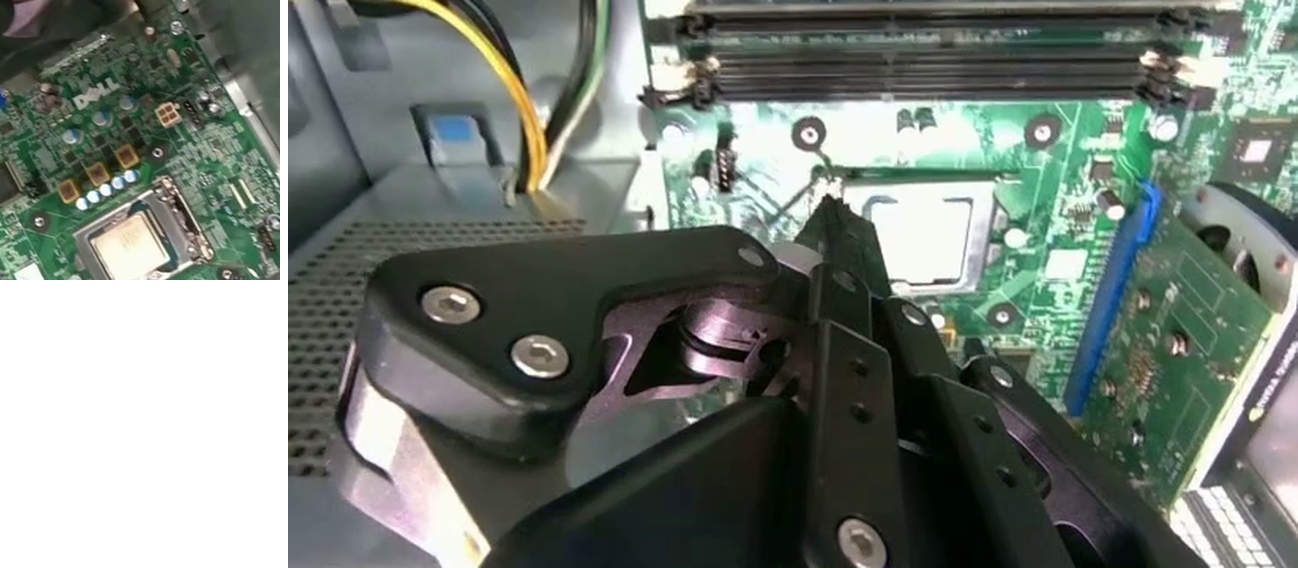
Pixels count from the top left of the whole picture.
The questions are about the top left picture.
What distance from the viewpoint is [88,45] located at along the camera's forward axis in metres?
0.235

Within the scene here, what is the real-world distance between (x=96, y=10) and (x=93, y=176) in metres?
0.091

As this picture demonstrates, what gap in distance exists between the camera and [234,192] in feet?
0.708

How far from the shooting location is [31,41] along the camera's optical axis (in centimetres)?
17.9

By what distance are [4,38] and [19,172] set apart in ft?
0.290

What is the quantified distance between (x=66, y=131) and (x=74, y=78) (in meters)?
0.031

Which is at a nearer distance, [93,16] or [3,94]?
[93,16]

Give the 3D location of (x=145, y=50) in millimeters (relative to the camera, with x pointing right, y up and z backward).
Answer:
(3, 50, -229)

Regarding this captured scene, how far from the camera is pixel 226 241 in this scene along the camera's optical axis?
8.45 inches

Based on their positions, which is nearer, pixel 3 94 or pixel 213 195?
pixel 213 195

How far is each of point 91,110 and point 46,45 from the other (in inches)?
2.23

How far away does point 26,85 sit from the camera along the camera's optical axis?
9.28 inches

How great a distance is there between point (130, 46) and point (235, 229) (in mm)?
116

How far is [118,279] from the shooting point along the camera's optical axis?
8.61 inches

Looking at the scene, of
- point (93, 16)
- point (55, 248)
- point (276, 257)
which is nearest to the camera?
point (93, 16)

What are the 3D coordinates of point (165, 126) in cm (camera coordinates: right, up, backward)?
(1.4, 0.7, -21.7)

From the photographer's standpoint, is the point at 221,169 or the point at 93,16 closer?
the point at 93,16

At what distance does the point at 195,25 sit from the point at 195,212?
106mm

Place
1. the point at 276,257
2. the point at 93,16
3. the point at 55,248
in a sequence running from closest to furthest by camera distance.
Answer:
1. the point at 93,16
2. the point at 276,257
3. the point at 55,248

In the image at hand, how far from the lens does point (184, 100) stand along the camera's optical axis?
223mm

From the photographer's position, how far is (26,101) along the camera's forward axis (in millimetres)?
238

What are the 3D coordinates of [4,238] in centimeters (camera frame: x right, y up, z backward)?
(-7.3, -5.4, -23.6)

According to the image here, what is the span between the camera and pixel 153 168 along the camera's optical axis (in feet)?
0.734
